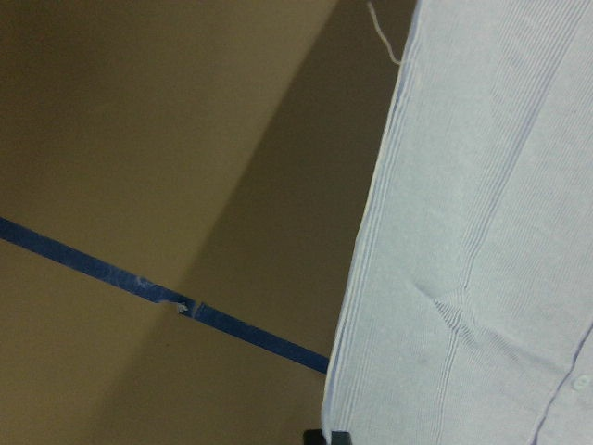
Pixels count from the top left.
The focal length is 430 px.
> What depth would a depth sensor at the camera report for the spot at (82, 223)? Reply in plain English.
About 223 mm from the camera.
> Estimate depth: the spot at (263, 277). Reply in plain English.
About 250 mm from the camera.
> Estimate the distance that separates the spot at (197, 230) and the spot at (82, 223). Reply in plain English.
Estimated: 58 mm.
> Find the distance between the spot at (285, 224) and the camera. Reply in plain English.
249 mm, roughly.
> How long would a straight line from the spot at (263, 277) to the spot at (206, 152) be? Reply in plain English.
About 78 mm.
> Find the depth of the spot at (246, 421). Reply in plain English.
The spot at (246, 421) sits about 256 mm away.
